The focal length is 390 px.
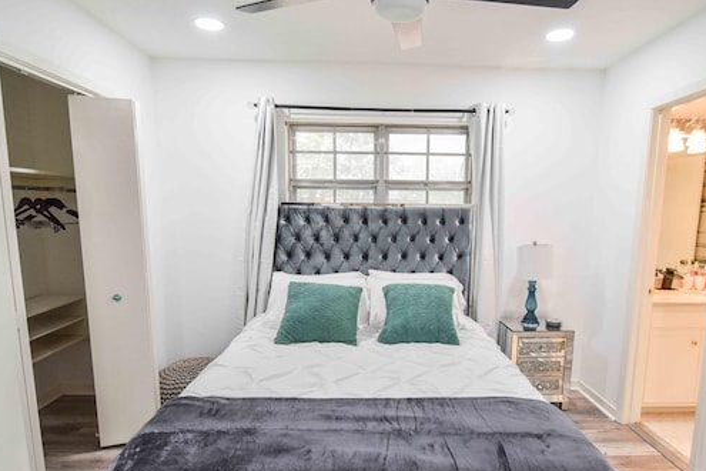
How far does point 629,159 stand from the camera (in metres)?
2.67

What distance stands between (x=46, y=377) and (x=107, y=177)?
1982 millimetres

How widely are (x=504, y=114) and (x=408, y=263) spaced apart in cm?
140

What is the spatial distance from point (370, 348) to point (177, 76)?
8.42 ft

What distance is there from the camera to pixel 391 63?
3141mm

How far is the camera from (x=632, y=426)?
2.55 metres

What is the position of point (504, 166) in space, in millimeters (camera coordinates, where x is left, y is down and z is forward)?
(-1242, -557, 3105)

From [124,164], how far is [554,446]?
2676 millimetres

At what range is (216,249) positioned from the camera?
330 centimetres

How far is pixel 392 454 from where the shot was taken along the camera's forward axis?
4.19 ft

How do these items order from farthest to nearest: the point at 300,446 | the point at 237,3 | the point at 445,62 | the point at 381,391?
the point at 445,62, the point at 237,3, the point at 381,391, the point at 300,446

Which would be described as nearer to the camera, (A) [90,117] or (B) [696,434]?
(B) [696,434]

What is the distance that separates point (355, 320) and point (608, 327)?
1992 millimetres

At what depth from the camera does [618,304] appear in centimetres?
270

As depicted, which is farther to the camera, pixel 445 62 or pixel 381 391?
pixel 445 62

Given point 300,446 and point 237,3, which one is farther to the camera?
point 237,3

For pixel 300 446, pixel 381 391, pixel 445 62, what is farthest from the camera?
pixel 445 62

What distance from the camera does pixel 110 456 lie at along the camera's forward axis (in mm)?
2526

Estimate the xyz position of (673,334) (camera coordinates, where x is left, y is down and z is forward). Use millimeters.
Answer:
(-2350, 726, 2593)

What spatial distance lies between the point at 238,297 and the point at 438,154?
6.68 ft

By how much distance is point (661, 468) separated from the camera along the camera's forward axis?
210 cm

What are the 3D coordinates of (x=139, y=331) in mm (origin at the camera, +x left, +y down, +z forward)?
(1340, 620, 2587)

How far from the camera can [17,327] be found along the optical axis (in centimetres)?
185
